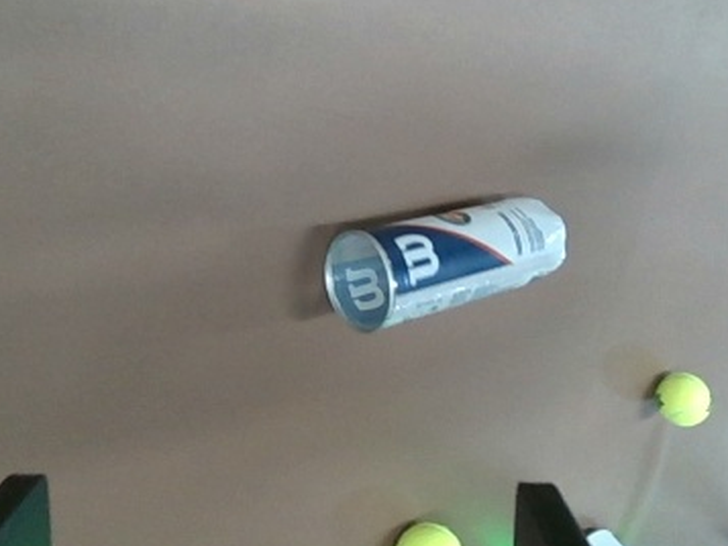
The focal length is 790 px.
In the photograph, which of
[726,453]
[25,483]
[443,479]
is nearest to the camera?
[25,483]

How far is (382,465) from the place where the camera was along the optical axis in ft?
2.413

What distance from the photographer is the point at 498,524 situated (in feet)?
3.025

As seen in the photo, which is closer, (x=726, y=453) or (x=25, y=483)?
(x=25, y=483)

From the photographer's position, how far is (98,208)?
1.519 ft

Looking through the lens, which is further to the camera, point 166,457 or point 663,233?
point 663,233

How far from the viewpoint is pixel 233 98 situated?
49.6 cm

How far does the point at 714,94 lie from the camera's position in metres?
0.902

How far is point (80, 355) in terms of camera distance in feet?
1.611

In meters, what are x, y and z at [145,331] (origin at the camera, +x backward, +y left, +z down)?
(-0.517, 0.144, 0.038)

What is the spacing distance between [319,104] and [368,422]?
0.295 m

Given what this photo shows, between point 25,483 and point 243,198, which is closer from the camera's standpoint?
point 25,483

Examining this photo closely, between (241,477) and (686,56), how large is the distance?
61.9 centimetres

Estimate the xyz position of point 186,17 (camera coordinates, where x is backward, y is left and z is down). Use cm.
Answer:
(-45.4, 10.5, -15.1)

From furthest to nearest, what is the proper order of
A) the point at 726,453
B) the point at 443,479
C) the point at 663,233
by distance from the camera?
the point at 726,453, the point at 663,233, the point at 443,479

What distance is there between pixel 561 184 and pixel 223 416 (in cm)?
39.4

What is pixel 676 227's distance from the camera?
0.952 m

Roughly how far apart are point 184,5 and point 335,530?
483mm

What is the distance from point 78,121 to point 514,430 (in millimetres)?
598

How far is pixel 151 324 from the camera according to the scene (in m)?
0.517

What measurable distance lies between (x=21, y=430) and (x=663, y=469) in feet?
3.212

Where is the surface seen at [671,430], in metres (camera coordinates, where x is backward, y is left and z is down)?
(-1.156, -0.438, 0.224)

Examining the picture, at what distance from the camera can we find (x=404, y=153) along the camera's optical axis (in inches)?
24.18
